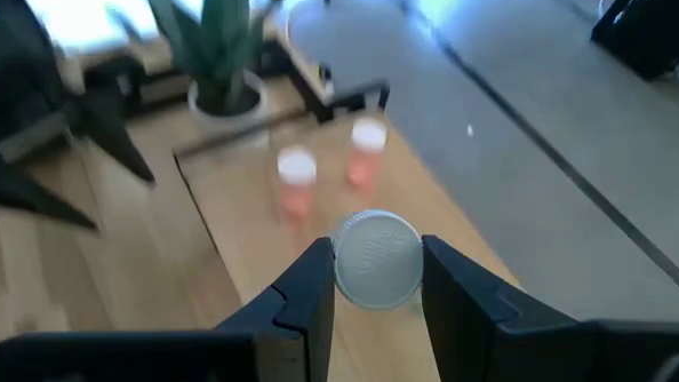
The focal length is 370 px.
Q: Which one is deeper in the image, the surface at (426, 6) or the surface at (167, 55)?
A: the surface at (426, 6)
Q: Which one is deeper in the image, the surface at (524, 82) or the surface at (124, 251)?
A: the surface at (524, 82)
Q: Which one is deeper in the image, the surface at (382, 160) or the surface at (52, 58)?
A: the surface at (382, 160)
Q: What's the range from the camera to the surface at (530, 48)? Give it in mm. A rough figure will do.
A: roughly 2171 mm
Q: Say how far the surface at (382, 160) is from the surface at (530, 48). Give it in mm. A rough figure will do.
A: roughly 2282 mm
